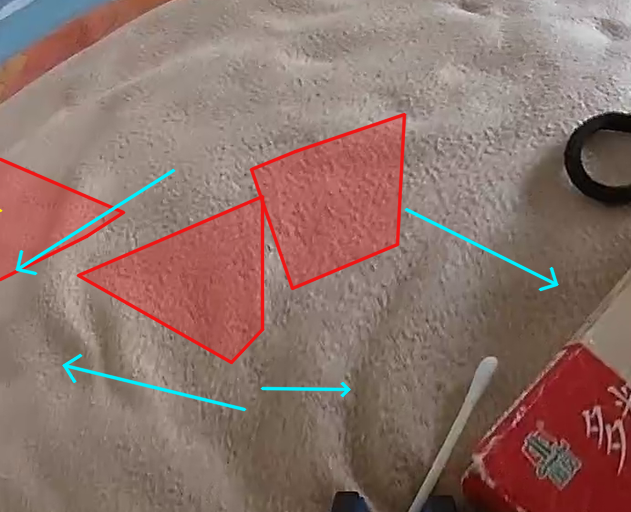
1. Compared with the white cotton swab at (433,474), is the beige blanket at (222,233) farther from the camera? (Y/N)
Y
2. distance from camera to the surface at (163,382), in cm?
Around 14.2 centimeters
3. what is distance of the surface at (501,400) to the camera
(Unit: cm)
Around 12.3 centimeters
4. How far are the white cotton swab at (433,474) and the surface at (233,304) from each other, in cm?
Around 7.0 centimeters
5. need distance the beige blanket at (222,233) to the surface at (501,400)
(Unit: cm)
Around 9.3 centimeters
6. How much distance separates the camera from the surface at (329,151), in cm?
Around 18.1 centimeters
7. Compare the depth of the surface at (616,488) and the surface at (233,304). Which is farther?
The surface at (233,304)
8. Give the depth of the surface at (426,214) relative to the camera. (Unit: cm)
Around 16.0 centimeters
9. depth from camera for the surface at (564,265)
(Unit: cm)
Around 14.2 centimeters
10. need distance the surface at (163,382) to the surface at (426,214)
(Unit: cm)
Around 8.6 centimeters
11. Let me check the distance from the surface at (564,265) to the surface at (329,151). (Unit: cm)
Around 8.2 centimeters
